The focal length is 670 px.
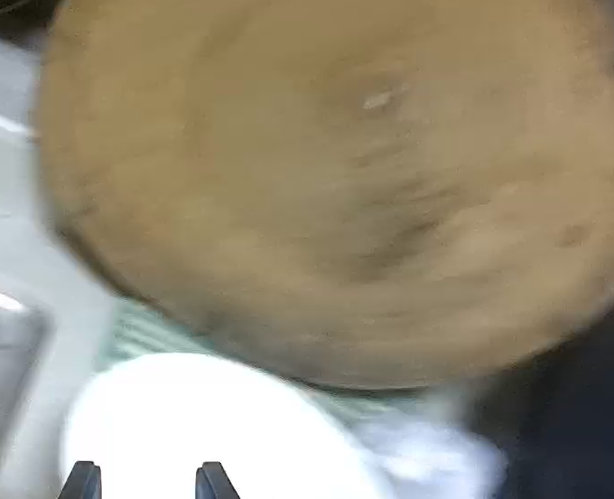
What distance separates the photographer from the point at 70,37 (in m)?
0.371

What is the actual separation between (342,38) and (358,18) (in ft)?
0.053

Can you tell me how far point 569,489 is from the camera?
1.227ft

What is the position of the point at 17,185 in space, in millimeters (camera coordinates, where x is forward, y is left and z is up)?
(437, 197, 47)

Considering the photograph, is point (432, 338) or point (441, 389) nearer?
point (432, 338)

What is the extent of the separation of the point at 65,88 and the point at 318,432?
0.244 meters

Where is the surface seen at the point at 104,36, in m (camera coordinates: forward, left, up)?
(0.373, 0.113, 0.127)

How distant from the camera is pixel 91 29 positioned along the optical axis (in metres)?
0.372

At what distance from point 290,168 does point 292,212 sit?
0.086ft

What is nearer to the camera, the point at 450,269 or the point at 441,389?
the point at 450,269

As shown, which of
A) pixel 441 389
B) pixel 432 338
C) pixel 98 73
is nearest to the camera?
pixel 98 73

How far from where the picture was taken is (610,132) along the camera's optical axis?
1.362 ft

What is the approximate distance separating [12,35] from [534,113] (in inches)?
13.19

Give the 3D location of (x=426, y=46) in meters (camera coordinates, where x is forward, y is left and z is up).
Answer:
(0.393, -0.076, 0.121)

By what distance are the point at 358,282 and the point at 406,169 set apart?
0.074m

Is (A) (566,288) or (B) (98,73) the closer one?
(B) (98,73)

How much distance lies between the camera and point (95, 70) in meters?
0.377

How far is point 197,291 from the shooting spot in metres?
0.407

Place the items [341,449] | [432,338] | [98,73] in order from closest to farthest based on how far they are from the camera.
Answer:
[341,449]
[98,73]
[432,338]

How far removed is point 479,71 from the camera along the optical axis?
399 millimetres

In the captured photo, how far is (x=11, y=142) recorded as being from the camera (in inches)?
16.80

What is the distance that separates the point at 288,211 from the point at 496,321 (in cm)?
15.4

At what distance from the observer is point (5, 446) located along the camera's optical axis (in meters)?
0.292
